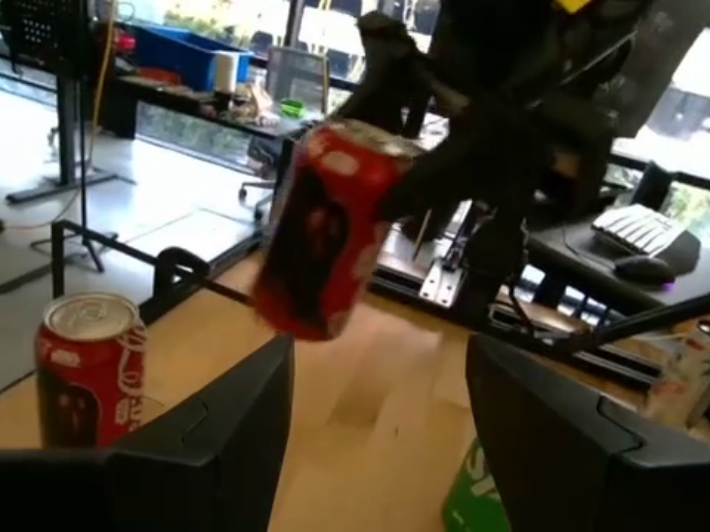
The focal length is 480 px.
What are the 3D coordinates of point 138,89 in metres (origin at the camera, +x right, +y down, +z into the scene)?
(-0.984, -0.801, 2.125)

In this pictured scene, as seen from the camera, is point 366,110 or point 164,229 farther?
point 164,229

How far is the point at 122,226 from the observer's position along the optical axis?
8.416ft

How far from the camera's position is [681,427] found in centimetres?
58.1

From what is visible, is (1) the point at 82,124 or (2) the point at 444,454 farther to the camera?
(1) the point at 82,124

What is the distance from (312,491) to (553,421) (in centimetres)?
39.3

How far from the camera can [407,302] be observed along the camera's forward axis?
29.77 inches

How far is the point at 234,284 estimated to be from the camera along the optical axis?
0.687 metres

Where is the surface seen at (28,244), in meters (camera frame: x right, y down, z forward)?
(-1.548, -0.102, 2.188)

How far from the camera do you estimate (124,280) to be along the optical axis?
83.80 inches

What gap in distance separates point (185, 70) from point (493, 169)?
246.5cm

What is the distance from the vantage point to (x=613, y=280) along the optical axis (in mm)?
894

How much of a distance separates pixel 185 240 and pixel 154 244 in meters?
0.184

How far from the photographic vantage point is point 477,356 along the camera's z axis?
9.9cm

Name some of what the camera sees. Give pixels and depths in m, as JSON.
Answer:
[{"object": "can", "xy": [329, 234], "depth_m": 0.250}]

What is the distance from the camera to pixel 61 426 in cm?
29.4

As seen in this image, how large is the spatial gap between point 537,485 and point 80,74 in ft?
8.504

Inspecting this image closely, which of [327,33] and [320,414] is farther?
[327,33]
